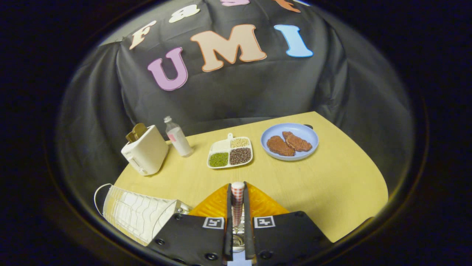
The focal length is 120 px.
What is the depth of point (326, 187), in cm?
21.9
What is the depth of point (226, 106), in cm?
69.6
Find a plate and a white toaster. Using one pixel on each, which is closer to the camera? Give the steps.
Plate: at (222, 146), depth ≈ 46.1 cm
White toaster: at (145, 152), depth ≈ 38.0 cm
Compare the depths: 38.0 < 46.1
Answer: white toaster
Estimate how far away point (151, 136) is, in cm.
44.7
